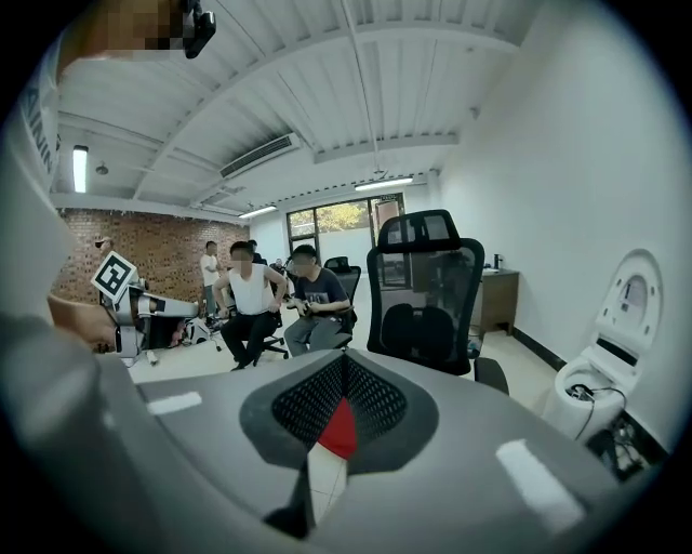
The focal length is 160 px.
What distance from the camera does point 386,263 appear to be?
73.1cm

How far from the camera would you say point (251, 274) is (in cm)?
136.7

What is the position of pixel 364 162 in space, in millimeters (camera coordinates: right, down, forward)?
(328, -2117, 2837)

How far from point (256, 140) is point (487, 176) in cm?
311.6

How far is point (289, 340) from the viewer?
1.186 meters

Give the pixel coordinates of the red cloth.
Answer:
(341, 432)

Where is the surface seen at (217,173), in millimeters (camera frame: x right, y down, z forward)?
(-2329, -1762, 2220)

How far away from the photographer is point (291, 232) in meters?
4.537

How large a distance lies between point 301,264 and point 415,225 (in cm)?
90.5

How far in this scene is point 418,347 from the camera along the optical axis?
0.616m

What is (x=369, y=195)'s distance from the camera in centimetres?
398.8

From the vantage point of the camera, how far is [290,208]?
426.4cm

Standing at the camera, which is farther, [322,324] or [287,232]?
[287,232]

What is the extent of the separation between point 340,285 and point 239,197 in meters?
3.576

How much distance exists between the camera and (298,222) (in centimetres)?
445.8

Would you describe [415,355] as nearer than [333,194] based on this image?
Yes

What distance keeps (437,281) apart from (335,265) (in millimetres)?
1285

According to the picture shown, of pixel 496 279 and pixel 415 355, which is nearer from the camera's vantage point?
pixel 415 355
